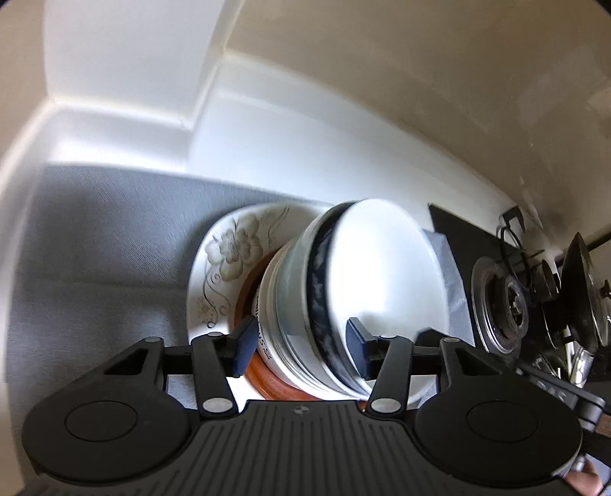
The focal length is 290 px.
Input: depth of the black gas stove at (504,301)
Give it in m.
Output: 0.373 m
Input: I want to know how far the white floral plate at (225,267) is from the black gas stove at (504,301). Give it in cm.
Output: 42.2 cm
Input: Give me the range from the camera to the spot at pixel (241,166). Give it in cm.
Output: 28.8 cm
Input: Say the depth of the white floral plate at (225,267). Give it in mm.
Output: 205 mm
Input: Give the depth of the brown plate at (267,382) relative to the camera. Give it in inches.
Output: 7.2 in
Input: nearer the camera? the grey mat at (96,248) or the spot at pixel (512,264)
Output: the grey mat at (96,248)
